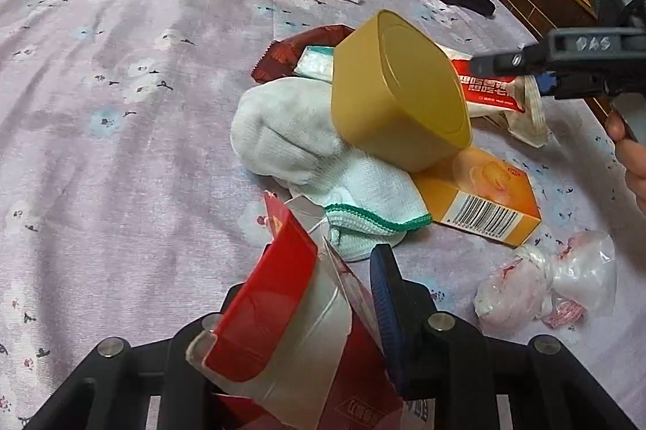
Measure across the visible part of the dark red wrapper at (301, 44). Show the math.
True span: about 6.0 cm
Edges: (252, 79), (331, 24)
Span in the image = sqrt((331 - 252)^2 + (79 - 24)^2) = 96 px
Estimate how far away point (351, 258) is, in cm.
15.7
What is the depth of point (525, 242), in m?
0.197
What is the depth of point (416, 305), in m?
0.088
